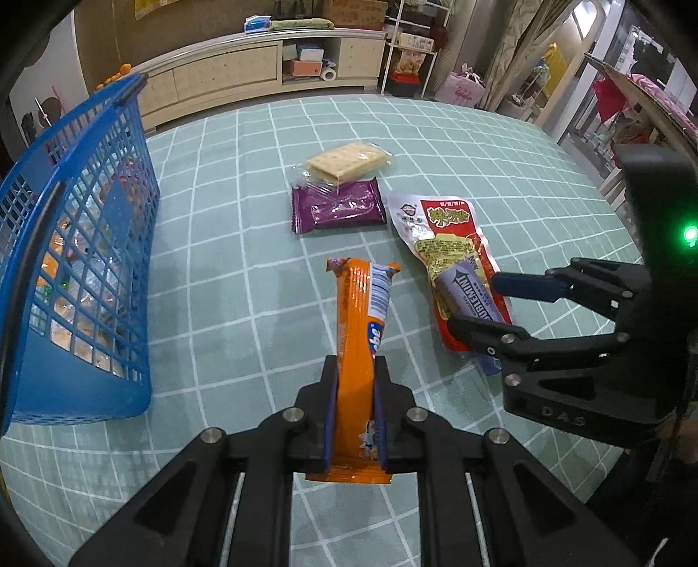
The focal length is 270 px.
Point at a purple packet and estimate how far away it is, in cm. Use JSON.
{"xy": [338, 207], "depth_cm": 20.2}
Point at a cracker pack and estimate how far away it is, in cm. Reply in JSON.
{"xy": [347, 159], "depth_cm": 21.8}
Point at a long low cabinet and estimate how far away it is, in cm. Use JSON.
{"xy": [244, 74], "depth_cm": 93.6}
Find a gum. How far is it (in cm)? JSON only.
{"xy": [467, 292], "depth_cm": 16.3}
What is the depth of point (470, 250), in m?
0.20
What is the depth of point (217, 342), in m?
0.15
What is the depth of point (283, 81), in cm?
108.0
